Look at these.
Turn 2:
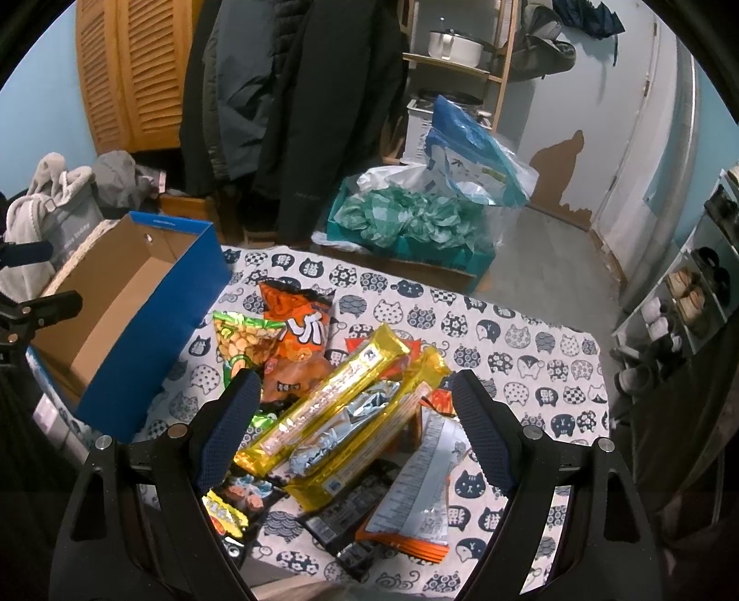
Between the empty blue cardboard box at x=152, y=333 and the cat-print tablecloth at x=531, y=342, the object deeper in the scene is the cat-print tablecloth.
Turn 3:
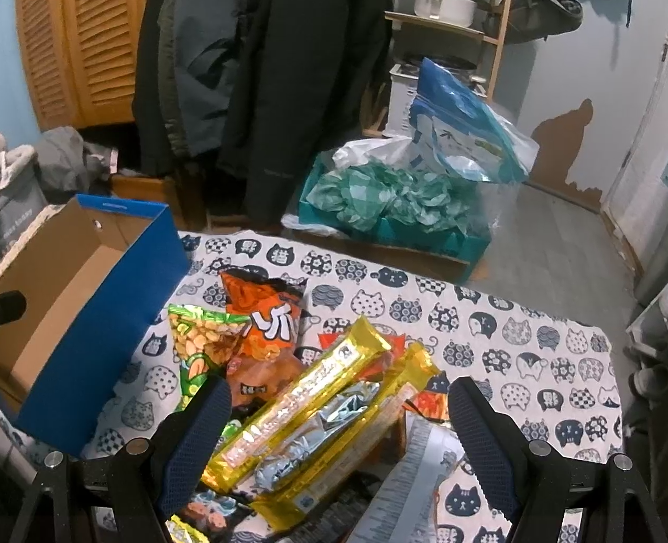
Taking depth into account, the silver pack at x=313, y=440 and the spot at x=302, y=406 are 3.2 centimeters apart.
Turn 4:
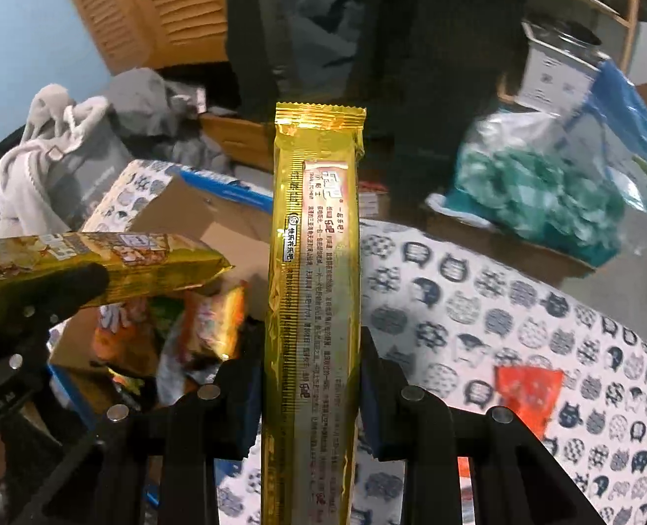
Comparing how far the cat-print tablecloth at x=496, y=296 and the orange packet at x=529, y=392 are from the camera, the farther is the cat-print tablecloth.
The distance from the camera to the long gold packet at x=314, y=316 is 9.7 centimeters.
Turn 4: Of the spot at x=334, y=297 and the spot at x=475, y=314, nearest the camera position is the spot at x=334, y=297.
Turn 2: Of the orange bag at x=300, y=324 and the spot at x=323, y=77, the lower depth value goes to the orange bag at x=300, y=324.
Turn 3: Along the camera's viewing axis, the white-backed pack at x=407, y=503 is 18.8 centimeters out.
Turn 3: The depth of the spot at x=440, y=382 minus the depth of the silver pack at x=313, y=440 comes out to 10.2 centimeters.
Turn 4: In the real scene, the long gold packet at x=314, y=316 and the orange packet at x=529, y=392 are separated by 29.7 centimeters, point to point.
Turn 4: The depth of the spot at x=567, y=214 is 34.1 centimeters.
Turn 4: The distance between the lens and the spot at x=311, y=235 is 10.4 centimeters.
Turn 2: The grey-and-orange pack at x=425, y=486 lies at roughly 20.4 centimeters from the camera.
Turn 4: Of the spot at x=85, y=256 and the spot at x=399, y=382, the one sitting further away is the spot at x=85, y=256.
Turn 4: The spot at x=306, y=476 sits 8.2 centimeters from the camera.
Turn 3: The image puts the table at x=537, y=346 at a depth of 36.4 centimeters.
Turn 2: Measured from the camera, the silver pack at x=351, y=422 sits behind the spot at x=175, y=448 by 20.4 centimeters.
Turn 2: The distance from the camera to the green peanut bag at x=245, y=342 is 27.8 centimeters.
